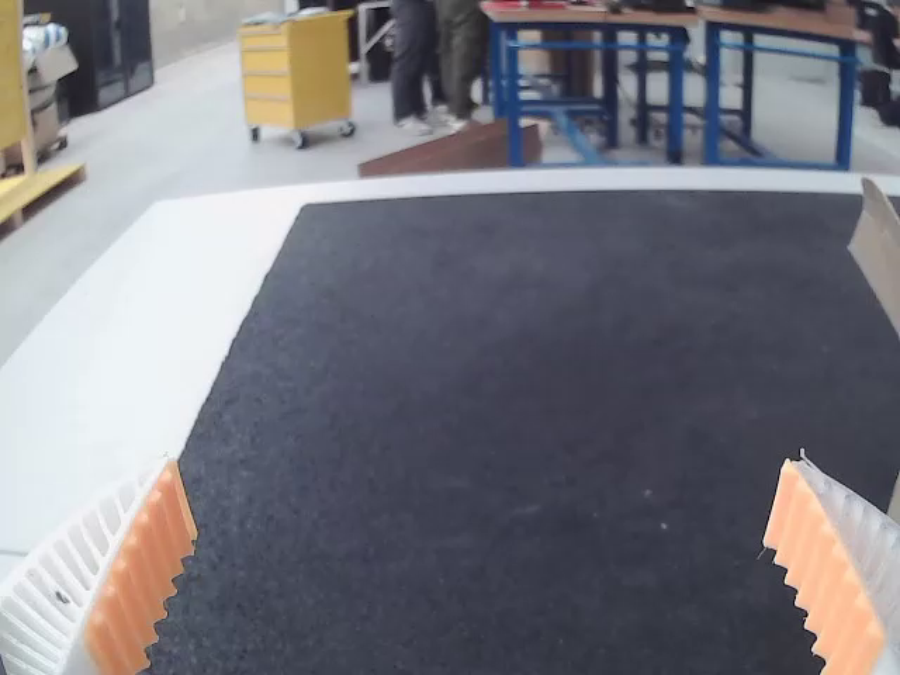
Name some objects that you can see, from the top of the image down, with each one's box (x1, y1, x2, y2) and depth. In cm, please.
1. black cabinet: [25, 0, 153, 115], 638.4 cm
2. blue metal workbench: [700, 7, 861, 170], 289.5 cm
3. yellow drawer cabinet: [239, 11, 356, 148], 446.8 cm
4. cardboard box: [519, 30, 596, 97], 484.6 cm
5. cardboard box: [28, 44, 79, 89], 482.6 cm
6. cardboard box: [28, 75, 56, 111], 491.2 cm
7. cardboard box: [3, 103, 60, 166], 505.6 cm
8. cardboard box: [359, 120, 541, 177], 317.3 cm
9. yellow wooden pallet: [0, 165, 86, 226], 399.9 cm
10. black mat: [152, 193, 900, 675], 48.8 cm

